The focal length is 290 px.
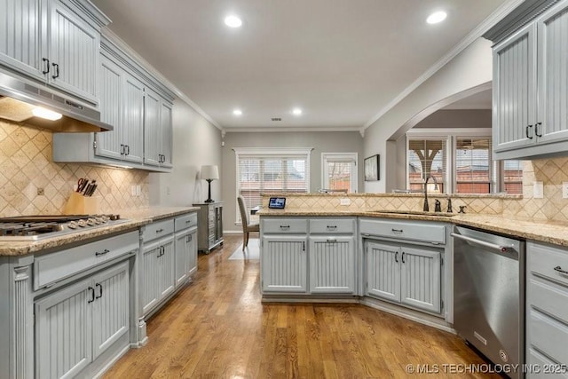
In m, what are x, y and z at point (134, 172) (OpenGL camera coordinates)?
(-1.73, 0.20, -3.41)

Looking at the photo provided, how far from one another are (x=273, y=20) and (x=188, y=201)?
347 centimetres

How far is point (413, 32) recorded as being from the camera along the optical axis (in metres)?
2.84

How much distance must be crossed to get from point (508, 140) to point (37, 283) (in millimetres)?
2922

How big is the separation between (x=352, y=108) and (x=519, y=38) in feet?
12.3

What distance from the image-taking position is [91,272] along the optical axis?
1702 millimetres

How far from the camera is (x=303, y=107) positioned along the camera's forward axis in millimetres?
5551

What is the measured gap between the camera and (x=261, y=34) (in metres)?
2.84

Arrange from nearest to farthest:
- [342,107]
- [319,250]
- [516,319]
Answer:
[516,319], [319,250], [342,107]

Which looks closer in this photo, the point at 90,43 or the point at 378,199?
the point at 90,43

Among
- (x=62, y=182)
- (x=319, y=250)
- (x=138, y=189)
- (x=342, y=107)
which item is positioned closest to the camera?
(x=62, y=182)

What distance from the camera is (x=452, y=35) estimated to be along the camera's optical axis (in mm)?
2881

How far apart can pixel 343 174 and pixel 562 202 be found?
18.0ft

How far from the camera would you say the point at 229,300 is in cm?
308

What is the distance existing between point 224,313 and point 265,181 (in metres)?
5.01

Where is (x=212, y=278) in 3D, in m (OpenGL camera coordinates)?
(-0.93, -1.15, -3.81)

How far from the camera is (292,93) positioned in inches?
185

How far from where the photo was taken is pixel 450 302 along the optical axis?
92.4 inches

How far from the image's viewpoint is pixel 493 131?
88.4 inches

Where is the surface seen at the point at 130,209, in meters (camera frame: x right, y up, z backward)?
(-1.71, -0.23, -3.28)

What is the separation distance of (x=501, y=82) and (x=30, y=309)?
3.12 m

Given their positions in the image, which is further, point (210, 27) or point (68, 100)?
point (210, 27)

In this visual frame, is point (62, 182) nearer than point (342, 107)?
Yes
